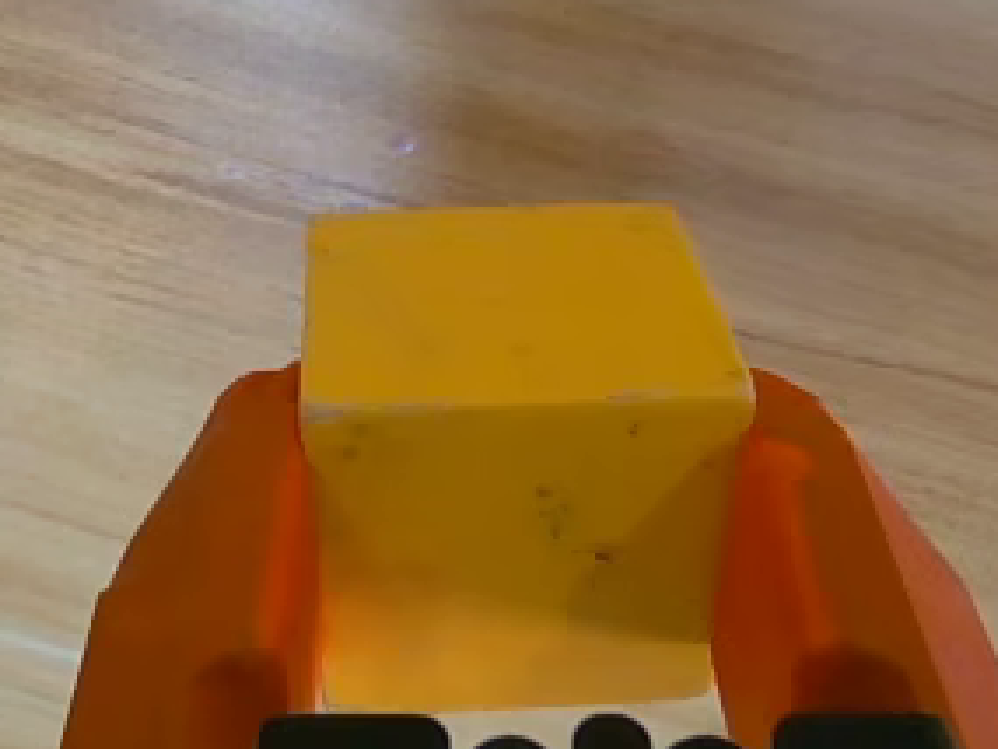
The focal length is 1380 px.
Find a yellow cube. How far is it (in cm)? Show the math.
Location: (520, 372)
Edges: (310, 463), (734, 450)
Size in pixels = sqrt((734 - 310)^2 + (463 - 450)^2) = 424 px
Real size ≈ 3.8 cm
Depth = focal length * real size / size in pixels = 1380 * 3.8 / 424 = 12.4 cm
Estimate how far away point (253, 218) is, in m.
0.209
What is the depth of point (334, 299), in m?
0.136
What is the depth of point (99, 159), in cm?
20.6
